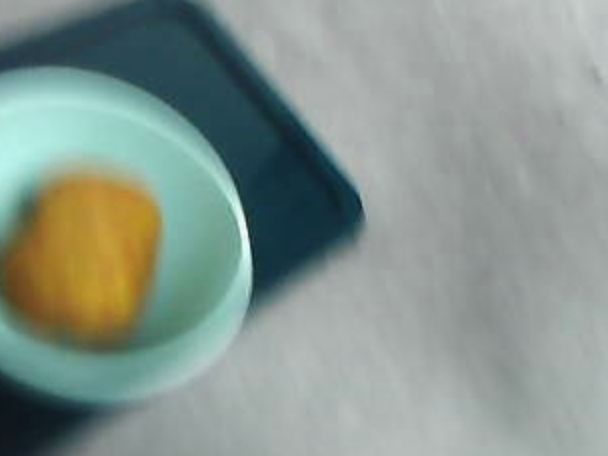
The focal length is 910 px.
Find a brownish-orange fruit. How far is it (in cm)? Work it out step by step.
Pixel: (77, 267)
Edges: (58, 337), (101, 177)
Size in pixels = sqrt((101 - 58)^2 + (337 - 177)^2) = 166 px
Real size ≈ 6.8 cm
Distance from the camera = focal length * real size / size in pixels = 910 * 6.8 / 166 = 37.3 cm
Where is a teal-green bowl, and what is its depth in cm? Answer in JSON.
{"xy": [23, 127], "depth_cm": 35.9}
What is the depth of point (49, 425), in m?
0.35
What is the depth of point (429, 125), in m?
0.52
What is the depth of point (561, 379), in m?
0.48
